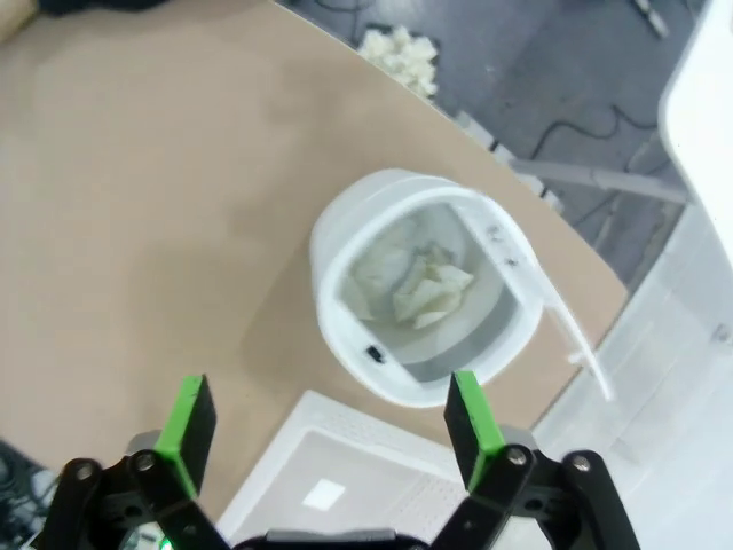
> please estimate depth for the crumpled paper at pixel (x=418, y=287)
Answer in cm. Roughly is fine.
35 cm
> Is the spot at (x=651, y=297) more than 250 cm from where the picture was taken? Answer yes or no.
no
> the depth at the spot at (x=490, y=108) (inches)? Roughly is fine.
47 in
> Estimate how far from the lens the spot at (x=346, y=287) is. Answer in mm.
360 mm
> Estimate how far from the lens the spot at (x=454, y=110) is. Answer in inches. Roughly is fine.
46 in
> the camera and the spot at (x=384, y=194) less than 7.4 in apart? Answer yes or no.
no
